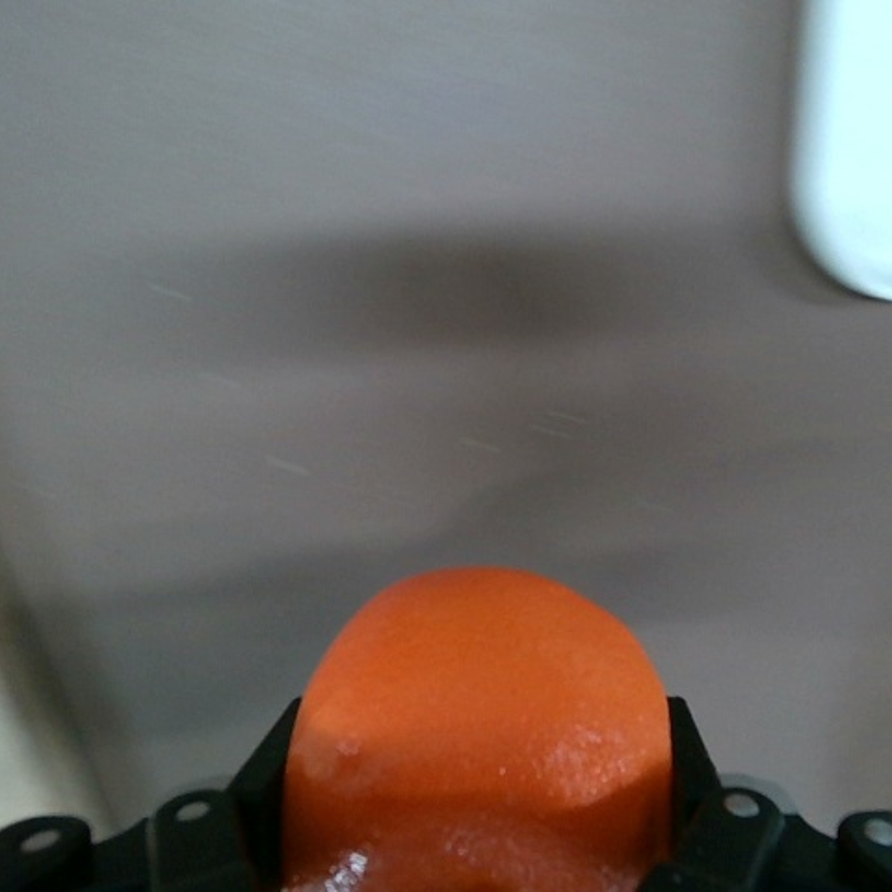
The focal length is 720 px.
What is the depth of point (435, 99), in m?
0.177
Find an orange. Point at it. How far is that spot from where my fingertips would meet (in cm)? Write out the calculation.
Where the fingertips would meet: pixel (488, 726), depth ~ 16.4 cm
Orange: pixel (480, 747), depth ~ 10.9 cm
Forward = object depth - fingertip depth = 10.9 - 16.4 = -5.5 cm
Right of the fingertips ~ 0.2 cm
Down from the fingertips ~ -1.7 cm
Distance = sqrt(forward**2 + right**2 + down**2) = sqrt((-5.5)**2 + 0.2**2 + (-1.7)**2) = 5.8 cm
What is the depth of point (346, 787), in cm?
11.0
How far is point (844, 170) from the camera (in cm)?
19.1
